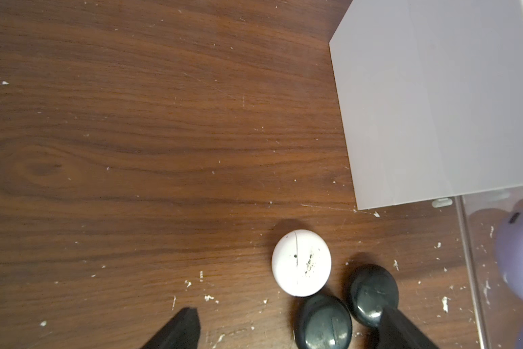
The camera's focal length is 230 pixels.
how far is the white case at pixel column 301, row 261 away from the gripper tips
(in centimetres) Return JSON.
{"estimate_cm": 8.5}
